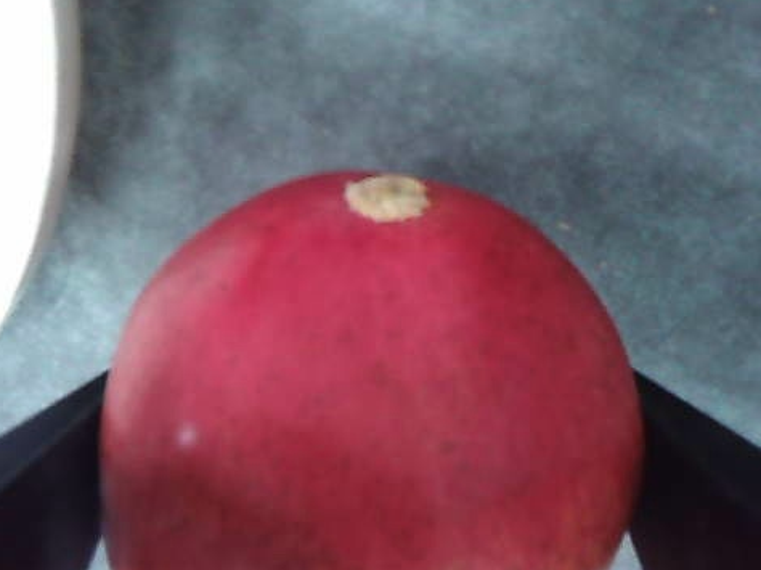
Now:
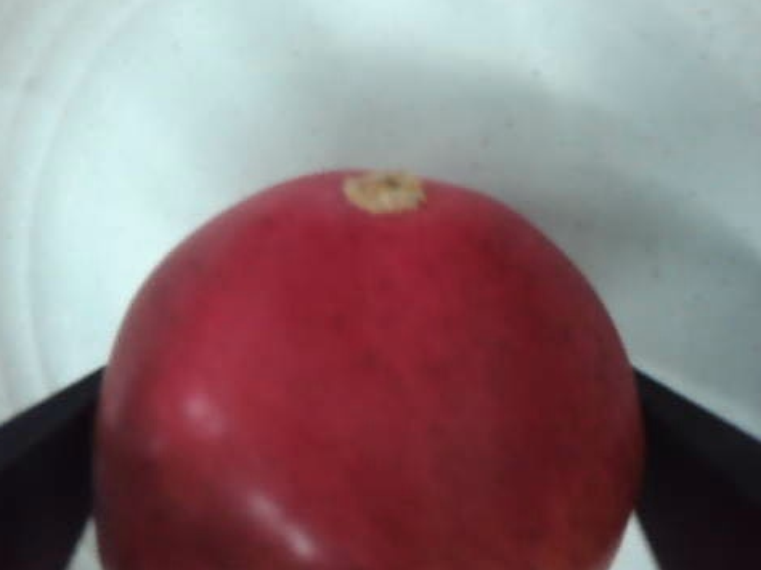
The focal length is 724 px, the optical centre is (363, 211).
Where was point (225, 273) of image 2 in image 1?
moved
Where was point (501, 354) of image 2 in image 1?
moved
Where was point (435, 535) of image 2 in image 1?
moved
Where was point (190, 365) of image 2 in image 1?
moved
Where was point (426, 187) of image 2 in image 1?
moved
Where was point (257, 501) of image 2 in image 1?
moved
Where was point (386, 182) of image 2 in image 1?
moved
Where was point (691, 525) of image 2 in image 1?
on the gripper
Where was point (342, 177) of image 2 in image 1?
moved
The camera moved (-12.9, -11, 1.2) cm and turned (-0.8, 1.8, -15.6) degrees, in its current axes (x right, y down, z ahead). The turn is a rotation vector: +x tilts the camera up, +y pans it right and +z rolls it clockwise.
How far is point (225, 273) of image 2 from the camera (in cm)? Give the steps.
In image 1: it moved, so can't triangulate
Estimated depth ≈ 8.6 cm
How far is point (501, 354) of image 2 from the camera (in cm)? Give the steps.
In image 1: it moved, so can't triangulate
Estimated depth ≈ 8.0 cm
